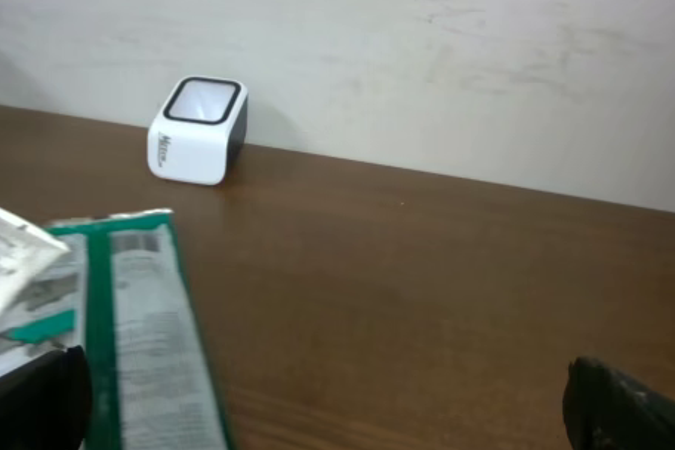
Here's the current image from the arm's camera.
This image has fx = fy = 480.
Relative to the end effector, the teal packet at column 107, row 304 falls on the left.
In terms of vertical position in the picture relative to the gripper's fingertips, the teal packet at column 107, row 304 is further up.
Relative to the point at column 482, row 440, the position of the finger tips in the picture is higher.
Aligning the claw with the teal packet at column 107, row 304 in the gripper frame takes 156 millimetres to the left and 143 millimetres down.
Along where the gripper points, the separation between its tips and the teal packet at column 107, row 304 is 220 millimetres.
